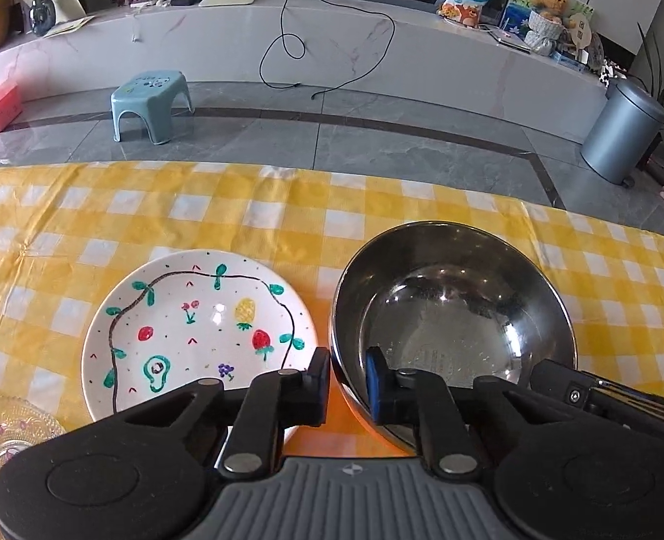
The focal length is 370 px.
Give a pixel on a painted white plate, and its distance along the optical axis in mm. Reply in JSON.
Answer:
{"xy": [193, 330], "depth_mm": 212}

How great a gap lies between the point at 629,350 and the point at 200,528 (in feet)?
1.113

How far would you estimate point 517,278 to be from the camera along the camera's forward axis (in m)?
0.188

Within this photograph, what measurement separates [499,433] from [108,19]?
1.575 m

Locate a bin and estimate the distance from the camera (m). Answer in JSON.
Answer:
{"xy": [625, 133], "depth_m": 0.973}

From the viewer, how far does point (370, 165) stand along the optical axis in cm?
96.5

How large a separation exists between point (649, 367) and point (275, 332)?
318mm

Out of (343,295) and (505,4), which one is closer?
(343,295)

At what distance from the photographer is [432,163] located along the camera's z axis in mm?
1002

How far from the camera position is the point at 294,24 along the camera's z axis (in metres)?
1.005

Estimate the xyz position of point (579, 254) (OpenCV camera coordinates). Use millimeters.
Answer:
(237, -15, 293)

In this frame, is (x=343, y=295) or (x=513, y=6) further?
(x=513, y=6)

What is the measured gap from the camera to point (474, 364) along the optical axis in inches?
7.12

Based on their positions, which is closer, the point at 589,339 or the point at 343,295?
the point at 343,295

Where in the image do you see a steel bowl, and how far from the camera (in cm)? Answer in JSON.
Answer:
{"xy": [453, 315], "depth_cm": 19.4}

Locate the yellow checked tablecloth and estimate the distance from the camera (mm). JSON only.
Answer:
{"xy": [252, 217], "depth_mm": 276}

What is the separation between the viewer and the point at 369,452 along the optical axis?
18.5cm

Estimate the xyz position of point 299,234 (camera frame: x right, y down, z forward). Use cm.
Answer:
(-2.4, -2.6, 27.0)

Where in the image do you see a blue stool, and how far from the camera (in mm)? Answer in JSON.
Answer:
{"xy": [151, 104], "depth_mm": 851}

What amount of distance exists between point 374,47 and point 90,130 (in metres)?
1.008

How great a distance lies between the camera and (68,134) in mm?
972

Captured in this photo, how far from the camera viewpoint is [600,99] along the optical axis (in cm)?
107.6

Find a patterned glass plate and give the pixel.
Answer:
[2,438]
